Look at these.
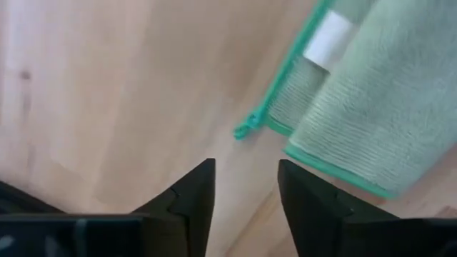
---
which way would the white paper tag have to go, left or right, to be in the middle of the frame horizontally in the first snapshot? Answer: left
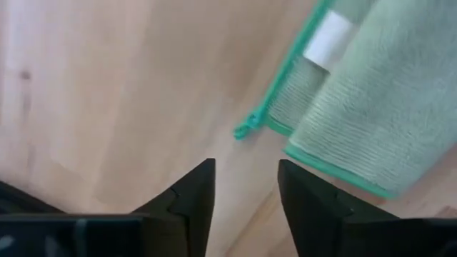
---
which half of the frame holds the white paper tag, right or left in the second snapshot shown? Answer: right
